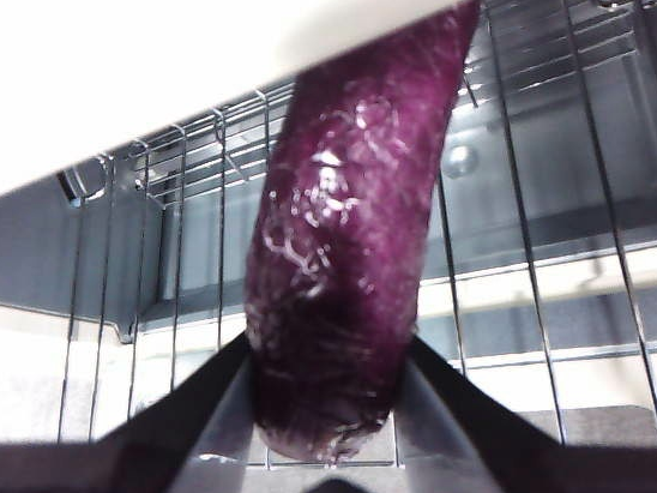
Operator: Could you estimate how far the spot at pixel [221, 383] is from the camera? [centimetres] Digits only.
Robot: 9.9
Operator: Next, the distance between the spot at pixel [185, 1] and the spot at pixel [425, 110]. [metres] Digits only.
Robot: 0.049
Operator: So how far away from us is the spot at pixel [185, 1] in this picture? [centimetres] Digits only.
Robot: 6.0
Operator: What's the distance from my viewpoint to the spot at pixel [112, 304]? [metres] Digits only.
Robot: 0.275
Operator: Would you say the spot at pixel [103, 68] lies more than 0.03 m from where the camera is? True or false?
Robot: True
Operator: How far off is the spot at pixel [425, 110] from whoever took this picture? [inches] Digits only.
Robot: 3.8
